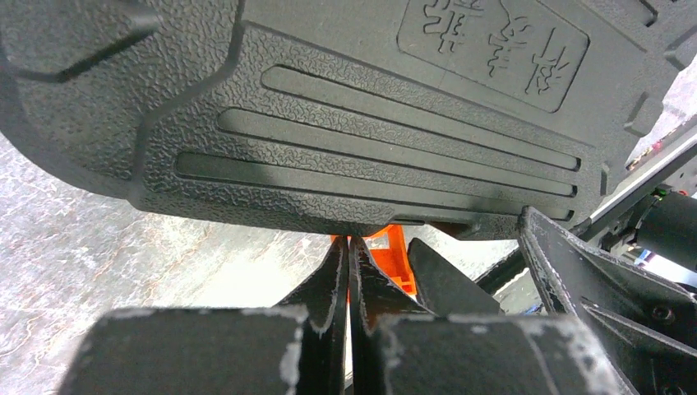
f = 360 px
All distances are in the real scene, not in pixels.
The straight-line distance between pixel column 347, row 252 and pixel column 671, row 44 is 16.1 centimeters.
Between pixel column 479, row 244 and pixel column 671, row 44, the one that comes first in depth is pixel column 671, row 44.
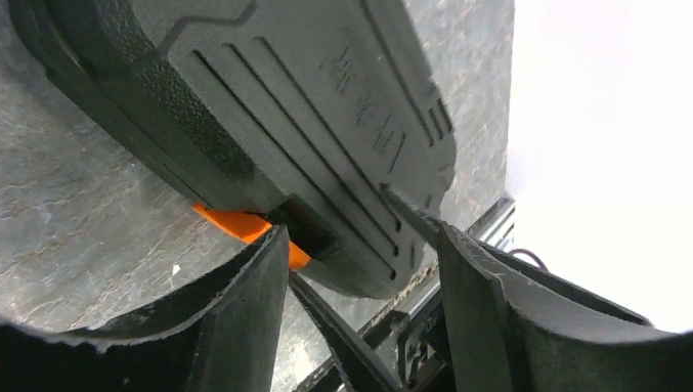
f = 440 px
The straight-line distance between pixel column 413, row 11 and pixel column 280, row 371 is 29.8 centimeters.
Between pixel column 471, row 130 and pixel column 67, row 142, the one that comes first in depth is pixel column 67, row 142.
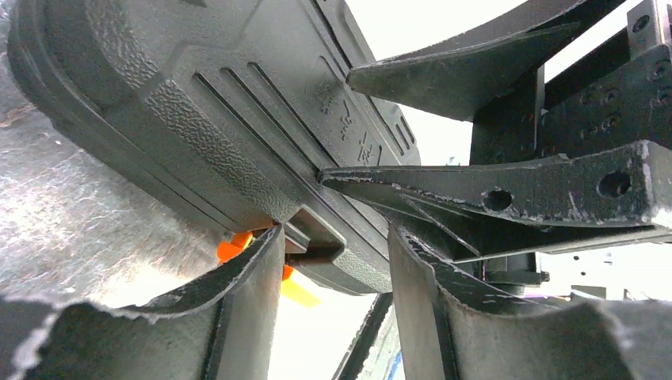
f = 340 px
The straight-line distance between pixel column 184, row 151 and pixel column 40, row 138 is 5.8 centimeters.
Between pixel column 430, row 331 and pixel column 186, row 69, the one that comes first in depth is pixel column 430, row 331.
